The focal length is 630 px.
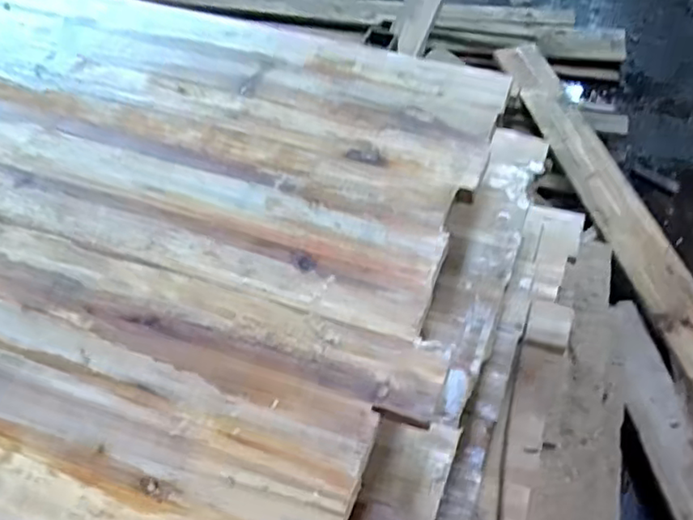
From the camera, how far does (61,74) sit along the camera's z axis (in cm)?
62.0

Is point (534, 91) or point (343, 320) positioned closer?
point (343, 320)

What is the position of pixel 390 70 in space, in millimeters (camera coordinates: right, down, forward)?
(41, -175, 584)

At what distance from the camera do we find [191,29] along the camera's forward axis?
0.643 meters

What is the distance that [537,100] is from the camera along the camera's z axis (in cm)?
163.2

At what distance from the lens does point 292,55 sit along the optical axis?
0.607 metres

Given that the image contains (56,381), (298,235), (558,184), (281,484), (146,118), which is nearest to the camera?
(281,484)

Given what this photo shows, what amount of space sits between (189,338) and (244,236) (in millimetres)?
91

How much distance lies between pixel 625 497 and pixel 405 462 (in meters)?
0.843

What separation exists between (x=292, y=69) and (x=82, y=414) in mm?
353

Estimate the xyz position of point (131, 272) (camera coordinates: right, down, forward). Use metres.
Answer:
(-0.156, 0.009, 0.465)

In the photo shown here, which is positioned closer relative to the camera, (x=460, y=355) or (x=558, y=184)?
(x=460, y=355)

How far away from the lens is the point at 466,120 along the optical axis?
0.533 m

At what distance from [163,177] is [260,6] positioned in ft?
5.849

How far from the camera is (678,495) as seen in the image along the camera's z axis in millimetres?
1015

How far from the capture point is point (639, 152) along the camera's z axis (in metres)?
1.607

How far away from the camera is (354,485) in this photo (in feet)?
1.194

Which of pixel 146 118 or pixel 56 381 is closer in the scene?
pixel 56 381

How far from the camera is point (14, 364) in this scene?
433 millimetres

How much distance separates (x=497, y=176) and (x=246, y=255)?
0.276 m

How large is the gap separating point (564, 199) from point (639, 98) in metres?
0.495

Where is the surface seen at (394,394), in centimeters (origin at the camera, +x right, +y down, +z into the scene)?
(3.1, 8.5, 39.5)

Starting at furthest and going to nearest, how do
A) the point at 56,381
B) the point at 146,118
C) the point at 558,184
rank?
the point at 558,184 > the point at 146,118 > the point at 56,381
